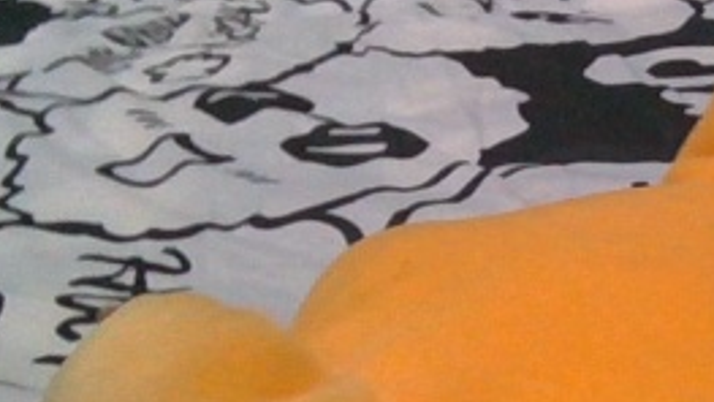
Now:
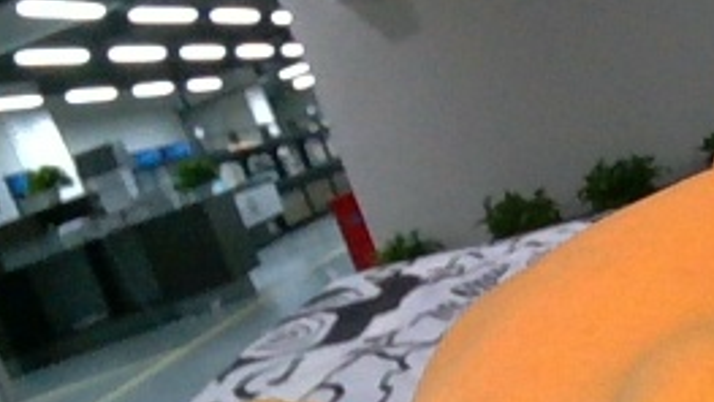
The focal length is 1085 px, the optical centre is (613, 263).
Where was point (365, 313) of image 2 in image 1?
out of view
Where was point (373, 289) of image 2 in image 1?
out of view
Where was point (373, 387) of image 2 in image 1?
out of view
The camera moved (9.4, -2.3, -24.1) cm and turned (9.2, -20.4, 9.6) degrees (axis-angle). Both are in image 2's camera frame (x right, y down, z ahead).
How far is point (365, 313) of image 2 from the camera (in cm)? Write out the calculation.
Match in image 1: out of view, so can't triangulate
Depth by eye: about 133.2 cm
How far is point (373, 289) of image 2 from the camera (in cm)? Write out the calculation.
Match in image 1: out of view, so can't triangulate
Depth by eye: about 149.7 cm
